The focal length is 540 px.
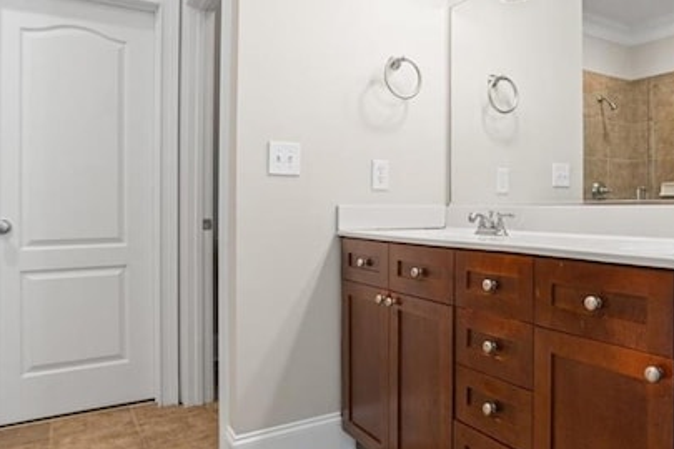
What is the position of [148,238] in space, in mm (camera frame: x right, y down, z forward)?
(-910, 66, 2808)

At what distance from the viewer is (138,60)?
276 cm

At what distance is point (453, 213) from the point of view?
2.31m

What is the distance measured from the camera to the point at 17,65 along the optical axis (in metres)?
2.58

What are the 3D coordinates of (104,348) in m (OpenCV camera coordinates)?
(-1.09, 0.59, 2.77)

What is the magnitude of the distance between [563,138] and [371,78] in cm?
79

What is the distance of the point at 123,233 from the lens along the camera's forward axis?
278cm

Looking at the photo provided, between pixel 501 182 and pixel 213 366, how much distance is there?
5.81 feet

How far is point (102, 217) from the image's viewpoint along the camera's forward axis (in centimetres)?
274

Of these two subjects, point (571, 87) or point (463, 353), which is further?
point (571, 87)

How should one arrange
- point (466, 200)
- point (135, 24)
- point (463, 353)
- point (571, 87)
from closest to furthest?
1. point (463, 353)
2. point (571, 87)
3. point (466, 200)
4. point (135, 24)

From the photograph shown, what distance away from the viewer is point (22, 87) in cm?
259

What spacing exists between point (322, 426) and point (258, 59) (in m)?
1.38

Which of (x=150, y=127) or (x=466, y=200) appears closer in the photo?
(x=466, y=200)

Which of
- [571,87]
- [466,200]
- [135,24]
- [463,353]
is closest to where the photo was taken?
[463,353]

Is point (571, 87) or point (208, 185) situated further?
point (208, 185)

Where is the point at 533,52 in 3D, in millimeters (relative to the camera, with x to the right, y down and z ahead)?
(761, -666, 1979)

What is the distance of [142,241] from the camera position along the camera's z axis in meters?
2.80

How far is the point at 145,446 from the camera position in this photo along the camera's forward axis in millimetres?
2341

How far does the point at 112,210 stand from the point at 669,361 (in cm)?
250

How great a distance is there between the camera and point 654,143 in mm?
1559

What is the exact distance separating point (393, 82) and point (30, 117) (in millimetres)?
1650

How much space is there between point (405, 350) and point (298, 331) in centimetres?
49
